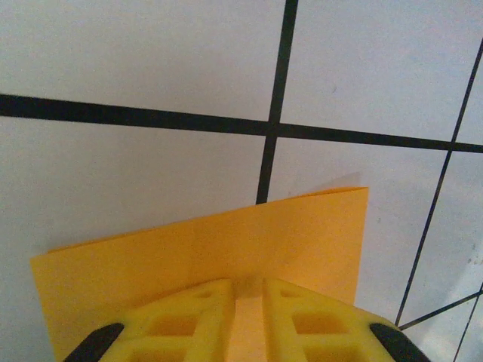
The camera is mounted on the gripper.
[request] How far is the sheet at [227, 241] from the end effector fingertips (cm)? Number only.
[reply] 2
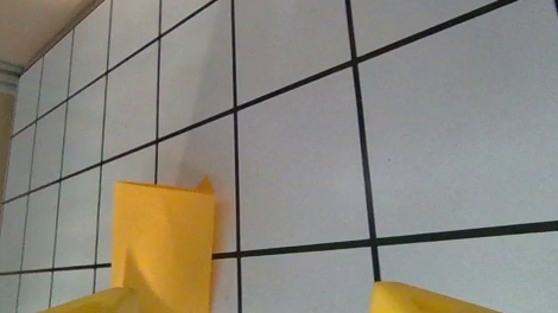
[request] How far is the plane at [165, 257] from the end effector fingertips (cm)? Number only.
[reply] 25
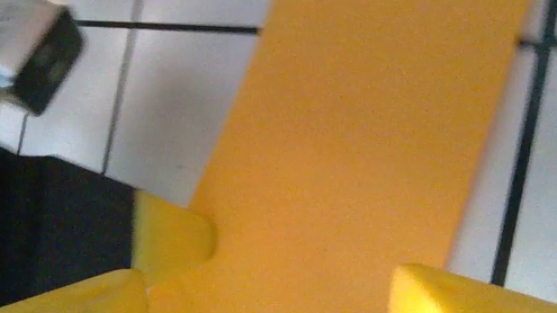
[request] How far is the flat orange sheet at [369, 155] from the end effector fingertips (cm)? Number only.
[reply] 8
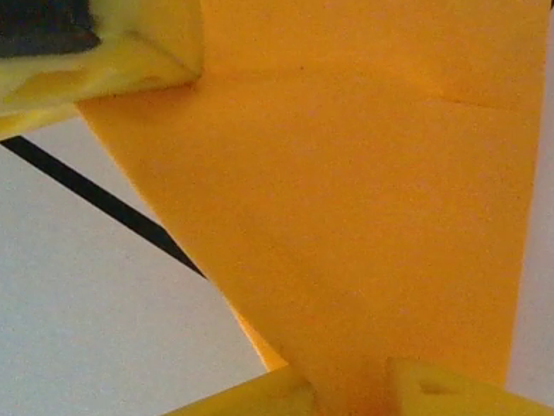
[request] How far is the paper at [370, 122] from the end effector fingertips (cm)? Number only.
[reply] 5
